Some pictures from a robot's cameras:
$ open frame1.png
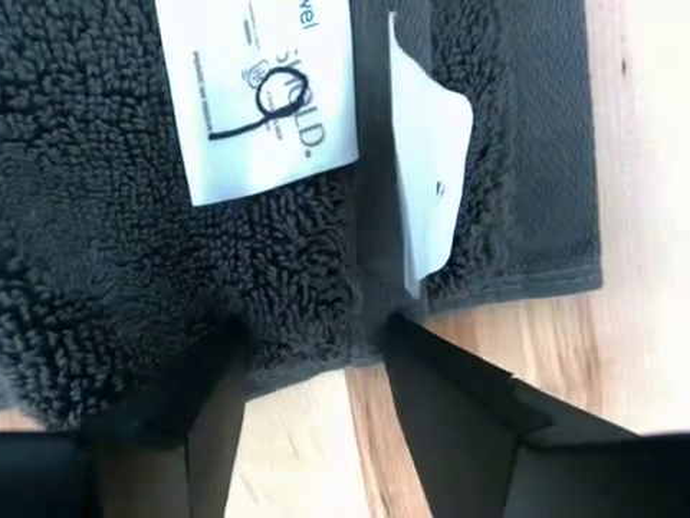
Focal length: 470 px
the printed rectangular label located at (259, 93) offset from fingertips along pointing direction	0.006 m
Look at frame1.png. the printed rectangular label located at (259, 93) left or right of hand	left
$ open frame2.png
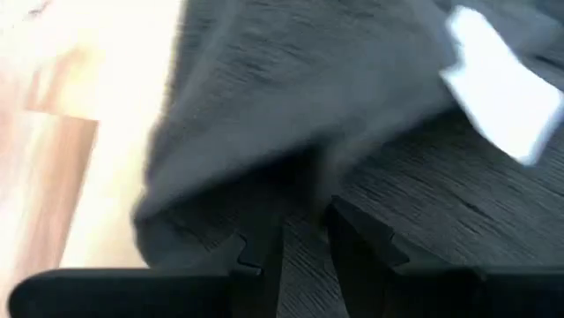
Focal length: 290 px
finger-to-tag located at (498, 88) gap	0.110 m
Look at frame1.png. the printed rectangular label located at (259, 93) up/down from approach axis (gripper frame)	0.056 m up
